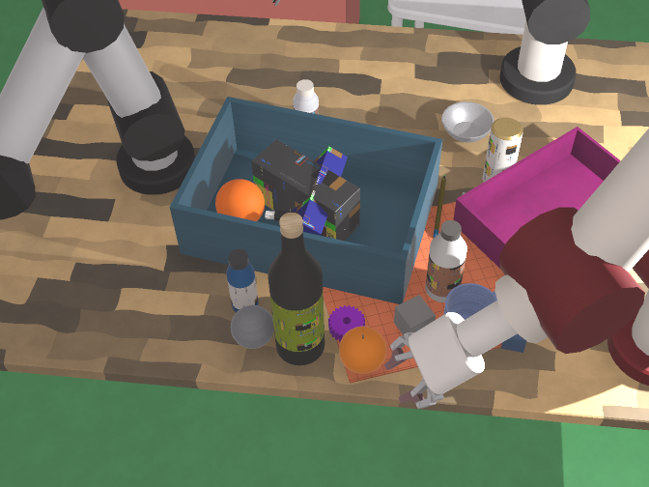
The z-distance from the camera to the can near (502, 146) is 1.53 meters.
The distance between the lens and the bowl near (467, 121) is 1.72 meters.
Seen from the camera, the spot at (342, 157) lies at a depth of 1.54 meters.
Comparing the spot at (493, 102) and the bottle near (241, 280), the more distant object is the spot at (493, 102).
